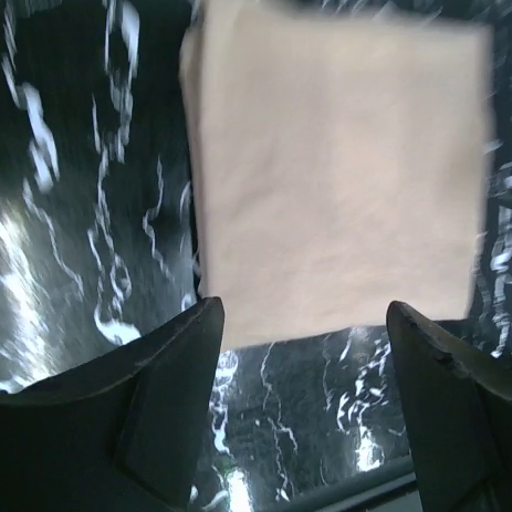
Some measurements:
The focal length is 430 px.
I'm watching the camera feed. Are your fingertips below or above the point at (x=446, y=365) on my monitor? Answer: above
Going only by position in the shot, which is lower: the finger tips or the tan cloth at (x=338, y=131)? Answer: the finger tips
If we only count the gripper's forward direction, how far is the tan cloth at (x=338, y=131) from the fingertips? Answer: 6.8 inches
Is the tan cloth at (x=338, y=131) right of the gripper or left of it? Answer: right
